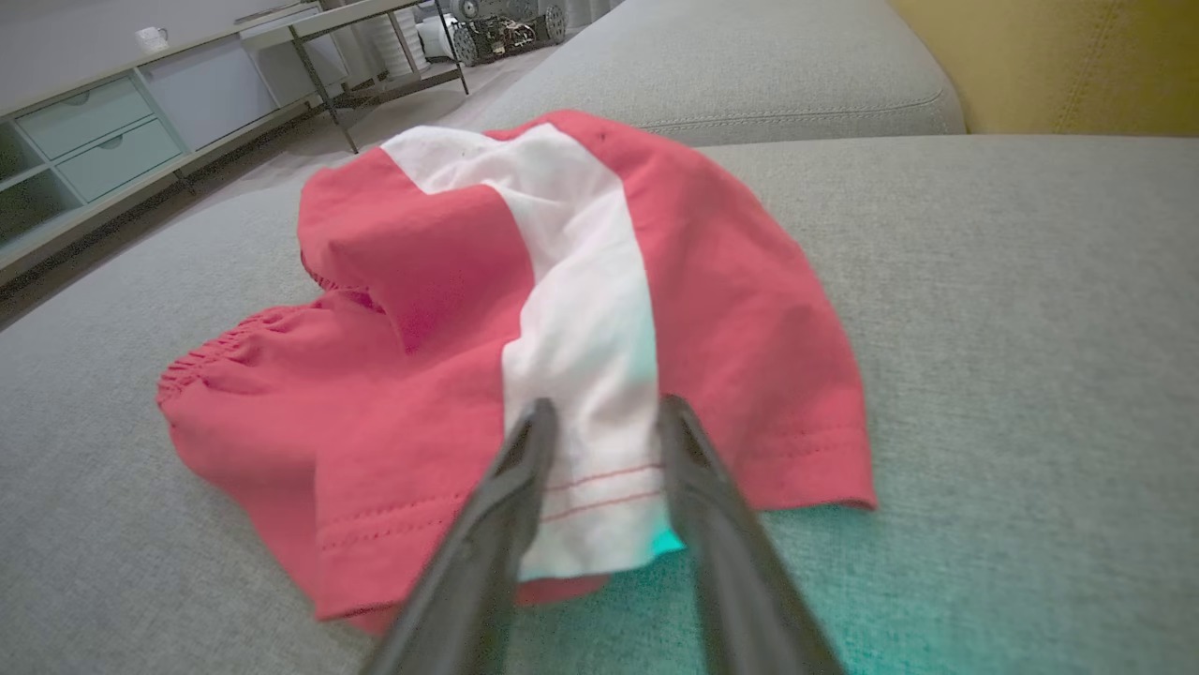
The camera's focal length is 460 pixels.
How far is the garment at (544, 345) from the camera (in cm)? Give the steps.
Real size: about 19.6 cm
Edge pixels: (179, 453), (809, 268)
Size in the image = sqrt((809 - 179)^2 + (453 - 268)^2) = 657 px
Depth = focal length * real size / size in the image = 460 * 19.6 / 657 = 13.7 cm
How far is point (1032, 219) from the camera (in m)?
0.170
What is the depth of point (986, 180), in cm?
19.9
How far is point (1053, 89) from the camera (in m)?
0.341
